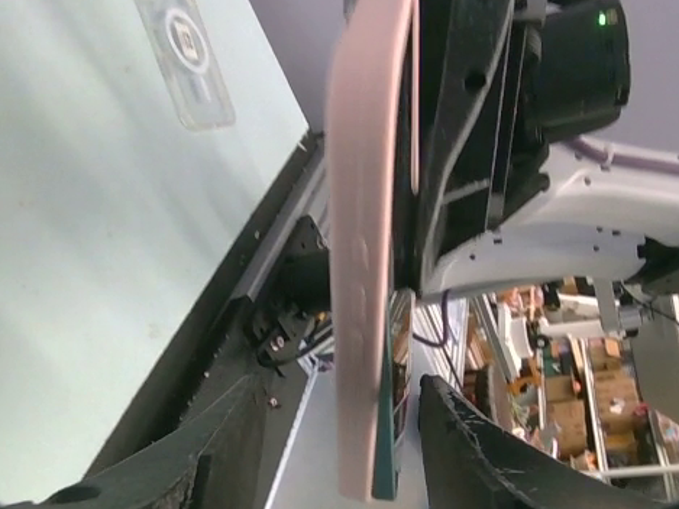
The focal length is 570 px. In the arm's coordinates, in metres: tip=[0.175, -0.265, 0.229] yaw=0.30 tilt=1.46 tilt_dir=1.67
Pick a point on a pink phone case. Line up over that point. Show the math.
Pink phone case: pixel (365, 75)
Going straight down, the gripper lands at: (339, 385)
Offset right in the image ≈ -0.062 m (measured in the arm's xy plane; from this camera angle, the point appears right of the landing spot)
Offset up in the image ≈ 0.031 m
Image right, in the arm's axes = (cos(yaw), sin(yaw)) = (cos(0.30), sin(0.30)) = (0.955, 0.296)
Image up, in the arm's axes = (-sin(yaw), cos(yaw)) = (-0.296, 0.955)
Move = offset right * image right + offset up * image up = -0.062 * (0.955, 0.296) + 0.031 * (-0.296, 0.955) = (-0.068, 0.011) m
Goal = tip + move = (0.175, -0.265) + (-0.068, 0.011) = (0.107, -0.254) m
Distance to move = sqrt((-0.068)^2 + 0.011^2) = 0.069 m
Already lined up (within 0.02 m)? 0.069 >= 0.02, so no
